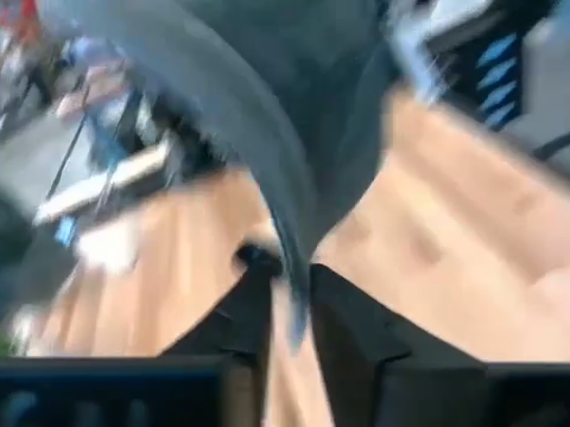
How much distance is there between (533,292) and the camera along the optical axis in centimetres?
34.7

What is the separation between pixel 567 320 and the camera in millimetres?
320

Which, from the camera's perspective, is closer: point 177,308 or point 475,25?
point 177,308

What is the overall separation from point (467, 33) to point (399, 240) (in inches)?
17.51

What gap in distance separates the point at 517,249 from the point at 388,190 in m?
0.17

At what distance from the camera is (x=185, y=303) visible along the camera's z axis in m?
0.48

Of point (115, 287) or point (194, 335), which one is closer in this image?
point (194, 335)

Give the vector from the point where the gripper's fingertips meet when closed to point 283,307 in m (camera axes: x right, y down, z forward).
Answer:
(-0.006, 0.085, 0.319)

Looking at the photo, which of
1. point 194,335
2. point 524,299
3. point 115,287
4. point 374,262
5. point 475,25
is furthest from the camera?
point 475,25

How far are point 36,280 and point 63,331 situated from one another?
0.08 metres

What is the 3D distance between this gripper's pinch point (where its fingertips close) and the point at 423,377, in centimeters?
6.2

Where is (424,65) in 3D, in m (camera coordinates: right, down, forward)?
(0.229, -0.243, 0.646)

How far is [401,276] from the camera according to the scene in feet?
1.34

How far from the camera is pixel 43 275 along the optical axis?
20.88 inches

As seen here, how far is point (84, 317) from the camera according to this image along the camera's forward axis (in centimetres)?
53.0

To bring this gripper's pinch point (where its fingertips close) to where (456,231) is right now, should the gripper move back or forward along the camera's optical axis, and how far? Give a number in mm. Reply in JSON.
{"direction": "forward", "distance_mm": 320}

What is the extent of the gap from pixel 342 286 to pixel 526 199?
0.42 m

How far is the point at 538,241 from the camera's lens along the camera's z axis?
15.20 inches

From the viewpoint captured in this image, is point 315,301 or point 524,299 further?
point 524,299

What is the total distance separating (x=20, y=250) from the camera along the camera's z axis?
0.50 meters

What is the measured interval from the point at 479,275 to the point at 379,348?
36.2cm

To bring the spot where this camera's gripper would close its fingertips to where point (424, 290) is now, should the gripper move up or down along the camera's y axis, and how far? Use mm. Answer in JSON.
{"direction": "down", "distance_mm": 55}

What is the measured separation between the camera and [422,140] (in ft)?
1.92

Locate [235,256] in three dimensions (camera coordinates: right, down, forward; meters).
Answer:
(-0.064, 0.055, 0.490)

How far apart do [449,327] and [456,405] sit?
34.1cm

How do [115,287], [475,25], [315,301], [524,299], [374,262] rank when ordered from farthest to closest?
[475,25] > [115,287] > [374,262] > [524,299] > [315,301]

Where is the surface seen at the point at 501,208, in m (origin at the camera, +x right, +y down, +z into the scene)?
(0.237, -0.006, 0.433)
